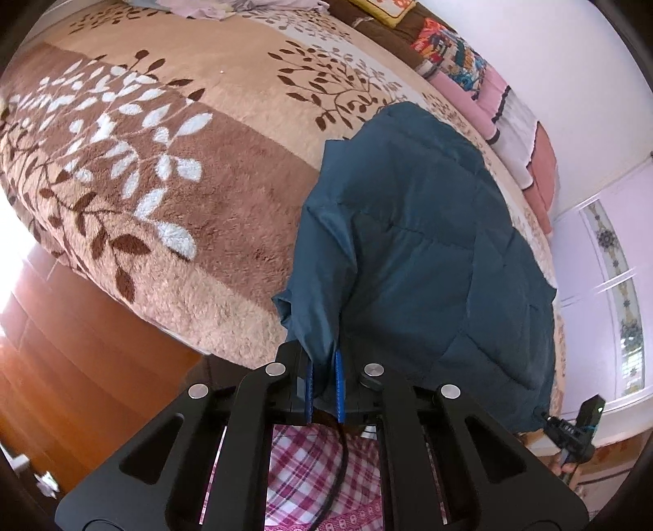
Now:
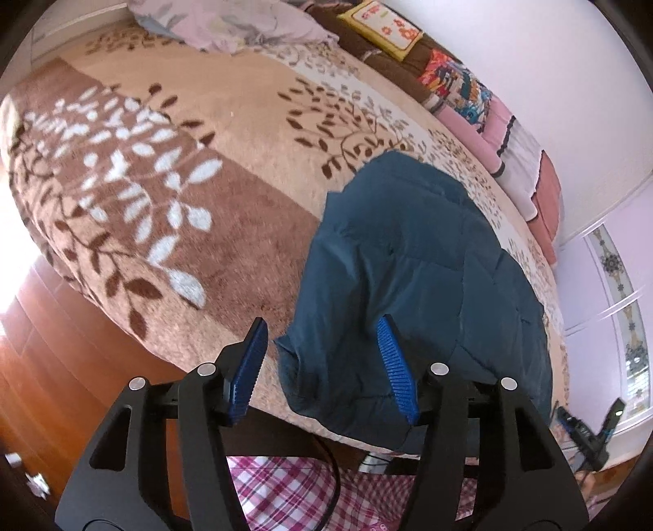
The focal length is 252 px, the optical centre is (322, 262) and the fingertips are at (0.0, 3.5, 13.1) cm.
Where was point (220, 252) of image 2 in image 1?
[211, 201]
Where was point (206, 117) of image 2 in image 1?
[195, 75]
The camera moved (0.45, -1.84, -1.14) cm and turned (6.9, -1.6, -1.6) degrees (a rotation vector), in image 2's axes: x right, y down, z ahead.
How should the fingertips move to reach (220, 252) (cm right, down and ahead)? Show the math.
Same point in image 1: (211, 201)
Lens distortion: too large to triangulate
Depth ~ 18.9 cm
Right of the camera ~ -8.1 cm
Down from the camera ~ -0.8 cm
From the fingertips = (right, down, depth) - fingertips = (-8.1, -0.8, 18.9) - (0.0, 3.5, 13.1) = (-8.1, -4.3, 5.8) cm
Between the fingers? no
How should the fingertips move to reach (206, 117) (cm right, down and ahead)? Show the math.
Same point in image 1: (195, 75)
Lens distortion: too large to triangulate
Depth ~ 23.2 cm
Right of the camera ~ -13.4 cm
Down from the camera ~ -16.8 cm
From the fingertips = (right, down, depth) - fingertips = (-13.4, -16.8, 23.2) - (0.0, 3.5, 13.1) = (-13.4, -20.3, 10.1) cm
Between the fingers? no
